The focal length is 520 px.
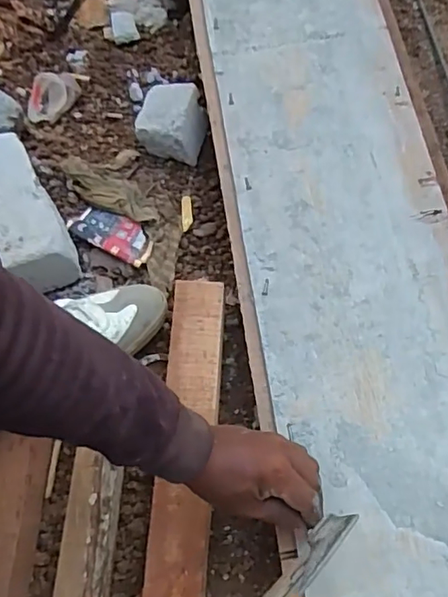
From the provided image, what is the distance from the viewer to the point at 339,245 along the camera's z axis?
23.66 inches

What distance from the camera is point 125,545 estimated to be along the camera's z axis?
1.846 ft

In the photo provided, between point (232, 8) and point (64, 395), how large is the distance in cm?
65.8

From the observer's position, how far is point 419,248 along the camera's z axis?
58.2cm

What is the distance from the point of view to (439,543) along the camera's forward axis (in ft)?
1.421

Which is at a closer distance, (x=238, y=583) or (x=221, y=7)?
(x=238, y=583)

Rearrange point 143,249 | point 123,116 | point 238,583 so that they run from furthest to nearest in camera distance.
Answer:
1. point 123,116
2. point 143,249
3. point 238,583

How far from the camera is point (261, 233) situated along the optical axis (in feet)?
2.056

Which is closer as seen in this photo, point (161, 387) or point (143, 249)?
point (161, 387)

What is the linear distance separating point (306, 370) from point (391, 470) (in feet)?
0.443

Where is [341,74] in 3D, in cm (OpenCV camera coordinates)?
(16.3, -29.1, 72.0)

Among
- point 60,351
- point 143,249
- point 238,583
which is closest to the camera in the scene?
point 60,351

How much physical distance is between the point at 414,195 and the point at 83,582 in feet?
1.796

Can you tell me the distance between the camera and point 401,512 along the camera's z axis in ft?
1.479

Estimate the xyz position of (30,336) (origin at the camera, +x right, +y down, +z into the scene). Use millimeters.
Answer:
(-111, 26, 331)

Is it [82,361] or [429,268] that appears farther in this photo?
[429,268]

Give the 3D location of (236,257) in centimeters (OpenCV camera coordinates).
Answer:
(1.9, -4.3, 62.2)

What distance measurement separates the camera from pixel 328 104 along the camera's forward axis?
27.80 inches

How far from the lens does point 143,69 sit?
0.925 metres

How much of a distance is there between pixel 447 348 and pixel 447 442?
0.102m

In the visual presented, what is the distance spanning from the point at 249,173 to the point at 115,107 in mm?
323

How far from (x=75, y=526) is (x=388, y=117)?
600 millimetres

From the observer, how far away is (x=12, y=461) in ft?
1.905
